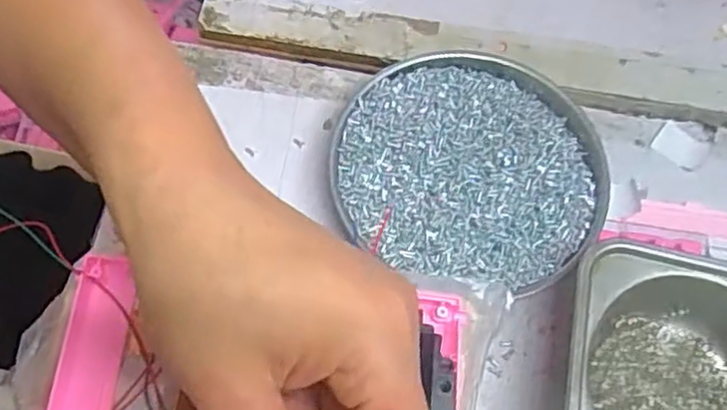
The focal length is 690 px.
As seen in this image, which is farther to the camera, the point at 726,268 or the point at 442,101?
the point at 442,101

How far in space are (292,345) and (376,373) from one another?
0.081 ft

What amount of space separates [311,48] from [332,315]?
234 millimetres

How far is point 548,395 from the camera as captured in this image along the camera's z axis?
33.0 centimetres

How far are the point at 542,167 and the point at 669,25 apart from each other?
5.24 inches

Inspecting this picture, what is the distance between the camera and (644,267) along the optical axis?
12.34 inches

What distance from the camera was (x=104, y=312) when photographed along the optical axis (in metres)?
0.29

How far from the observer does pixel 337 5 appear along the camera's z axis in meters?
0.40

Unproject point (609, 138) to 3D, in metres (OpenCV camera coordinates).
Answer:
(0.136, -0.037, 0.390)

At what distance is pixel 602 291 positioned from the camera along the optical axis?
30.7 cm

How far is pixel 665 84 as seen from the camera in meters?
0.39

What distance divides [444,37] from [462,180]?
9.1cm

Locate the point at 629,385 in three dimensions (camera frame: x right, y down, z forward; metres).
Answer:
(0.120, 0.082, 0.315)

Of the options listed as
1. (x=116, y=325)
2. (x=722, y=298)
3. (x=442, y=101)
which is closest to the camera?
(x=116, y=325)

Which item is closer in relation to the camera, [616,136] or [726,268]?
[726,268]

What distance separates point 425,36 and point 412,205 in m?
0.11

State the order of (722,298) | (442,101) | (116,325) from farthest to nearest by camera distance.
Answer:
1. (442,101)
2. (722,298)
3. (116,325)

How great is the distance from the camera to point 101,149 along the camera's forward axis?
21.9 cm

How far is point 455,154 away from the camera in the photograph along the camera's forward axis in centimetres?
36.1

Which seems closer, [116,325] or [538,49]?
[116,325]

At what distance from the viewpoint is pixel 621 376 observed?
0.32 m

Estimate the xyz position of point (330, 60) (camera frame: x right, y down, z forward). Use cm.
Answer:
(-1.9, -8.1, 39.3)

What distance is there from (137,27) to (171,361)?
12.9 cm
